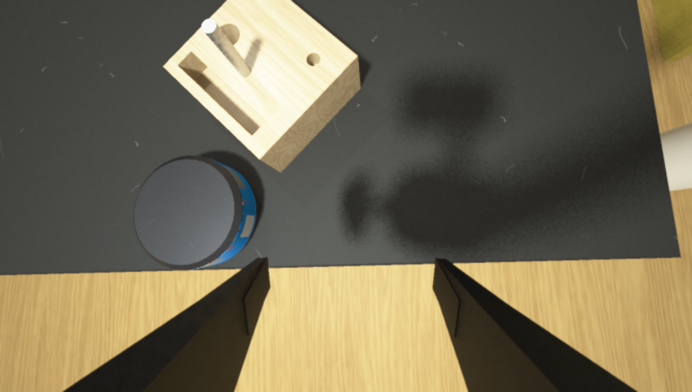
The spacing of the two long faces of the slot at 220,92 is 15 mm.
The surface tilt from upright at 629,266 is 90°.
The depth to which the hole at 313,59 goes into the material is 13 mm.
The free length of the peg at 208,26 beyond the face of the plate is 47 mm.
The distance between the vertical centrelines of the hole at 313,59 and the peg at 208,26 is 49 mm.
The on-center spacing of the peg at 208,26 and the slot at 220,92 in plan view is 23 mm.
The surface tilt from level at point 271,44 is 0°.
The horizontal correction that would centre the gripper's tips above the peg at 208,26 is 152 mm.
